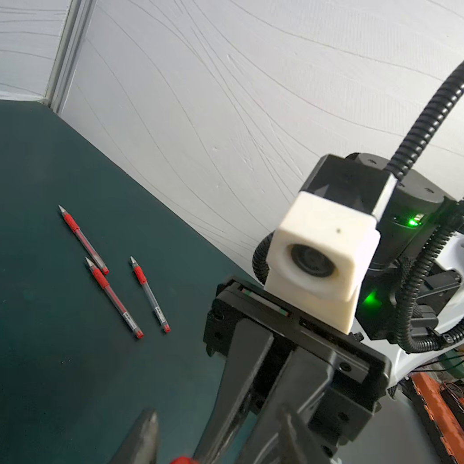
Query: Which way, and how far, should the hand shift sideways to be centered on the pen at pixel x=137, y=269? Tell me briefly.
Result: From here, 12.4 cm to the left.
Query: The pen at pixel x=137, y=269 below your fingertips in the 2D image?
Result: No.
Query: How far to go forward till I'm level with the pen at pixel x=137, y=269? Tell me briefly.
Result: 34.1 cm from the fingertips.
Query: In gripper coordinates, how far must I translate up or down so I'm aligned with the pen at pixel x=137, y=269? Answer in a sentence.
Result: Move 13.8 cm down.
